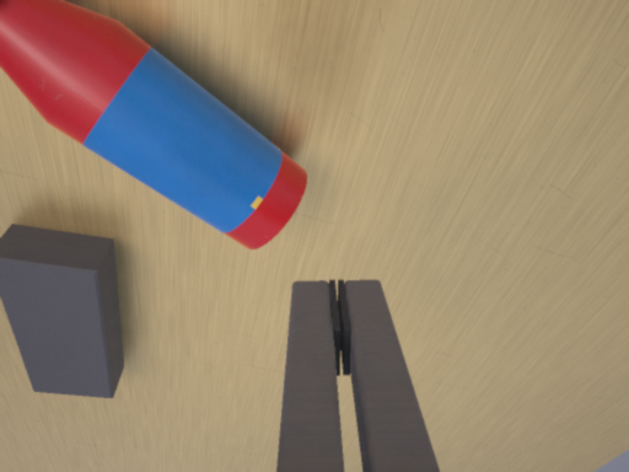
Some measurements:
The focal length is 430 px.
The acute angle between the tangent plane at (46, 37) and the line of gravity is 48°.
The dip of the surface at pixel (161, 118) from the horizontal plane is 38°.
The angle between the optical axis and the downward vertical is 41°.
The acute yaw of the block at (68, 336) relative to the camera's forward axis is 16°.
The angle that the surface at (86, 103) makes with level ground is 10°.
